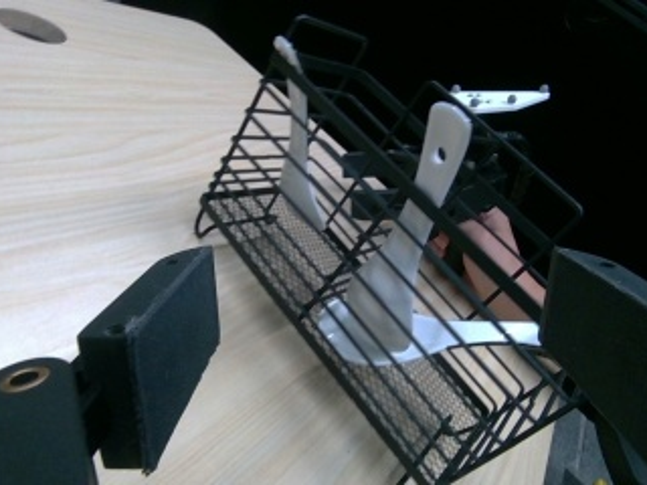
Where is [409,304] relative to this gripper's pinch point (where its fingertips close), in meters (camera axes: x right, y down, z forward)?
(0.025, 0.020, 0.083)

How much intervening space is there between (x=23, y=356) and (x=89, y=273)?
2.10 inches

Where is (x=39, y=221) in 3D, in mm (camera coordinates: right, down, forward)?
(-149, -11, 235)

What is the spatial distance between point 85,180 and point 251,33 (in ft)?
4.851

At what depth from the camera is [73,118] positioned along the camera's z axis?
311 mm

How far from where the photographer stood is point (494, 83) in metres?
1.152

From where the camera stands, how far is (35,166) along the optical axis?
0.262m

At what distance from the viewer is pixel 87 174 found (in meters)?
0.278

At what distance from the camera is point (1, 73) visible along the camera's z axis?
30.8 cm

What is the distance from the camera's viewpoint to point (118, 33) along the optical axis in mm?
442

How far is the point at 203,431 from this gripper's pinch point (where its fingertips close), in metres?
0.132

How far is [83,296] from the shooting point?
216 mm

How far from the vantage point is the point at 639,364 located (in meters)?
0.068

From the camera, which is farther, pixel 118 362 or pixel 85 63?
pixel 85 63

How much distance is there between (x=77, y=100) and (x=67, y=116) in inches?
1.02

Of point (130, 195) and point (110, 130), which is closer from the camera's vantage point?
point (130, 195)

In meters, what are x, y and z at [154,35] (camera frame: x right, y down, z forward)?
(-0.182, -0.225, 0.481)

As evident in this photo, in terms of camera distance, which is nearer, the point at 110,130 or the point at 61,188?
the point at 61,188

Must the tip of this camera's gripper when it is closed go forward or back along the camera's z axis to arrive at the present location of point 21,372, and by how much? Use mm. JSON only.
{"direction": "back", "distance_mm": 51}

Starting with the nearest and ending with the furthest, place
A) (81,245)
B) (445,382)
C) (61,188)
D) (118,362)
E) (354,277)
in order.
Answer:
1. (118,362)
2. (354,277)
3. (81,245)
4. (61,188)
5. (445,382)

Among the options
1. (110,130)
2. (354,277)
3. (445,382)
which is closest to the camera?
(354,277)

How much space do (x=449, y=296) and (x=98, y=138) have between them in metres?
0.305

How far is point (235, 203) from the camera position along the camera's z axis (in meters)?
0.301

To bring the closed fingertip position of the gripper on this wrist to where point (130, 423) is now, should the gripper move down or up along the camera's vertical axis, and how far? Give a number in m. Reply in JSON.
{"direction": "down", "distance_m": 0.020}

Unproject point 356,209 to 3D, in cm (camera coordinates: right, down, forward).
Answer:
(2.6, -2.6, 33.8)

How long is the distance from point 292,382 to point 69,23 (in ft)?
1.276

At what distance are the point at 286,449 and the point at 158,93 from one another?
0.322m
